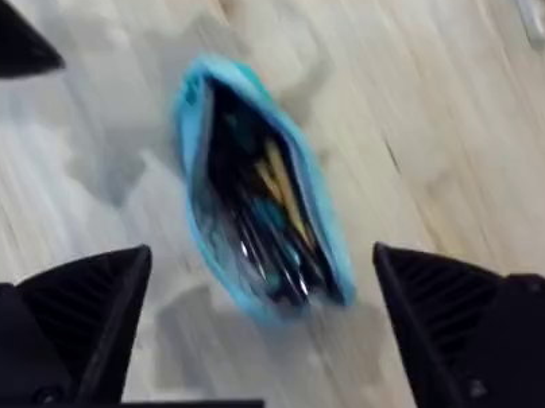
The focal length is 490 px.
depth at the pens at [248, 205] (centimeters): 40.2
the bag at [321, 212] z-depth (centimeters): 36.7
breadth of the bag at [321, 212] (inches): 4.0
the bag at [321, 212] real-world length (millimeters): 210
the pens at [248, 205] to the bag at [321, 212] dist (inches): 2.6
